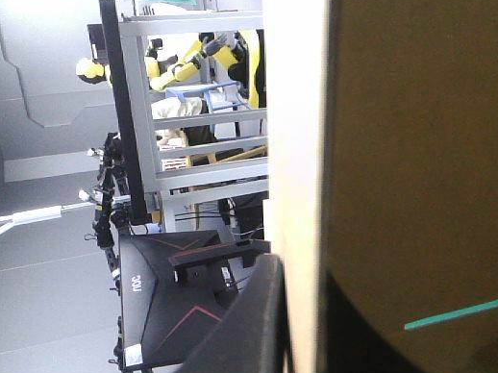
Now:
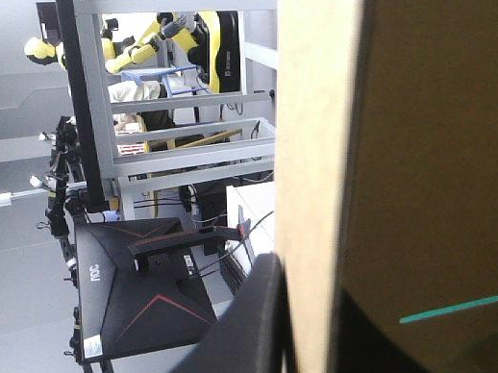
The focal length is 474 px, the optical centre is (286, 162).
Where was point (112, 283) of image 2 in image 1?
[153, 293]
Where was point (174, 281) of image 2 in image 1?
[212, 292]
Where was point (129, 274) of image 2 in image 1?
[168, 285]
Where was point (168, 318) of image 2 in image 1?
[205, 329]
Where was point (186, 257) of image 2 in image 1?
[223, 269]
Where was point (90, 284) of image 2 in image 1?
[132, 294]
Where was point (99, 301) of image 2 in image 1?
[140, 311]
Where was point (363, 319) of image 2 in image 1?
on the gripper
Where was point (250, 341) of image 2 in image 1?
on the gripper
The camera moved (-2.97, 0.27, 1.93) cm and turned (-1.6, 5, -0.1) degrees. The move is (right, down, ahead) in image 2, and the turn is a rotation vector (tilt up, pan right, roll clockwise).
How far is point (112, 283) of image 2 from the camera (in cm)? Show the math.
Match in image 1: (153, 293)
Lens distortion: small
Without the rotation = (153, 293) rotated by (1.6, -5, 0.1) degrees = (108, 282)
Shift in x = 108 - 112 = -4 px, too small to triangulate
Depth ≈ 223.2 cm
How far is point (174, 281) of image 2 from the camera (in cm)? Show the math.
Match in image 1: (212, 292)
Lens distortion: small
Without the rotation = (212, 292) rotated by (1.6, -5, 0.1) degrees = (169, 280)
Shift in x = 169 - 174 = -5 px, too small to triangulate
Depth ≈ 224.7 cm
